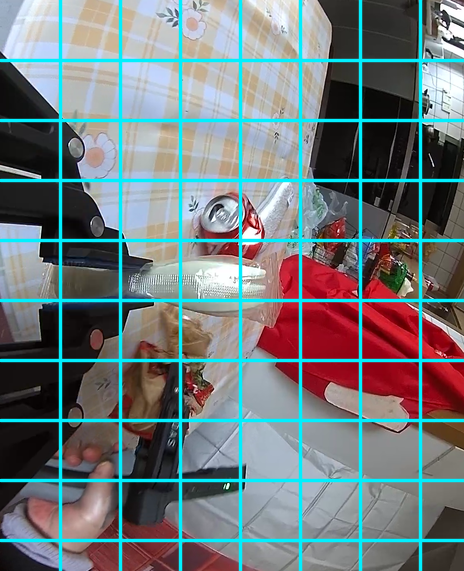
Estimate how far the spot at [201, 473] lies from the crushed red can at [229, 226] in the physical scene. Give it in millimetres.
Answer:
roughly 265 millimetres
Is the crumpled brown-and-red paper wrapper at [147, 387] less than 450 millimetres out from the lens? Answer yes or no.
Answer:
yes
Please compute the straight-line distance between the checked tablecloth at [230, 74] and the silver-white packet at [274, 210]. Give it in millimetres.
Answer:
roughly 252 millimetres
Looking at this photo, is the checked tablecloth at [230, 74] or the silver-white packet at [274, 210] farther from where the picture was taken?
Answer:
the silver-white packet
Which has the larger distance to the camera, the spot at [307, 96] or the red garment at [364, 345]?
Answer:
the red garment at [364, 345]
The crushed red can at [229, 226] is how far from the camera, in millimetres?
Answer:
roughly 292 millimetres
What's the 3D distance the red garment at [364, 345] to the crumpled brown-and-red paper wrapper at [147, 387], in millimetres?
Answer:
roughly 559 millimetres
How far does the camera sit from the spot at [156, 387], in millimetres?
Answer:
roughly 233 millimetres
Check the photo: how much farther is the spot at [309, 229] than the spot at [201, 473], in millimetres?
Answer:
roughly 1031 millimetres
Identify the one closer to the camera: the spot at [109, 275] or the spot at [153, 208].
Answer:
the spot at [109, 275]
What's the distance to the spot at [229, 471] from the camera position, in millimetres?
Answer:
roughly 204 millimetres
